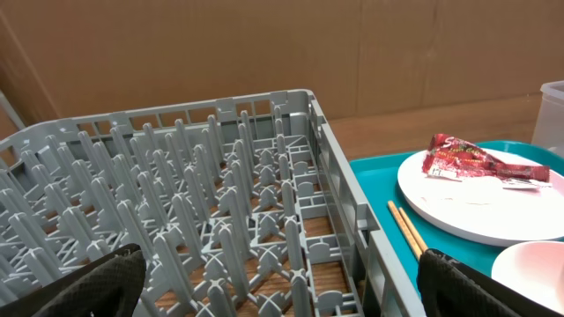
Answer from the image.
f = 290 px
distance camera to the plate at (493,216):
31.2 centimetres
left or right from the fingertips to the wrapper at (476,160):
Right
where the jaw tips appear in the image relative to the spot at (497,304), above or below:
Above
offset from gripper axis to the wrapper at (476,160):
25.7 centimetres to the right, 9.6 centimetres down
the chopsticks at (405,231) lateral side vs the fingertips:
Right
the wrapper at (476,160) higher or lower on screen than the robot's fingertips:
Higher
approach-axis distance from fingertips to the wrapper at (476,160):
26.8 centimetres
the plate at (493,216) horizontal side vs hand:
Right
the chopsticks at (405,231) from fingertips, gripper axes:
13.5 centimetres to the right, 13.6 centimetres down, 17.5 centimetres forward
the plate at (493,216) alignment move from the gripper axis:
23.3 centimetres to the right, 12.2 centimetres down
